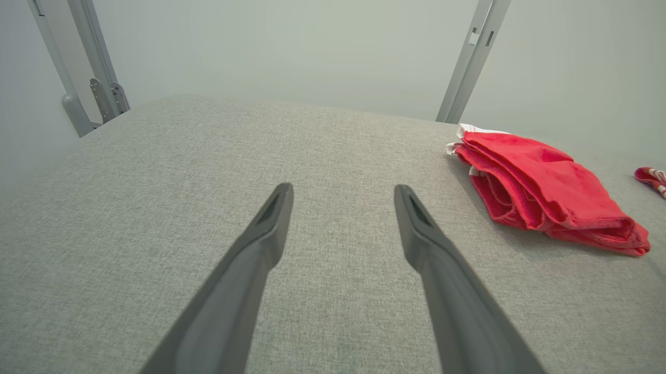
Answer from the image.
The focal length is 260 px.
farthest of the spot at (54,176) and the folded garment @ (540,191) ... the spot at (54,176)
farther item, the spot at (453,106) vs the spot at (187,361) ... the spot at (453,106)
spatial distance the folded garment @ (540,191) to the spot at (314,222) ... 0.189 meters
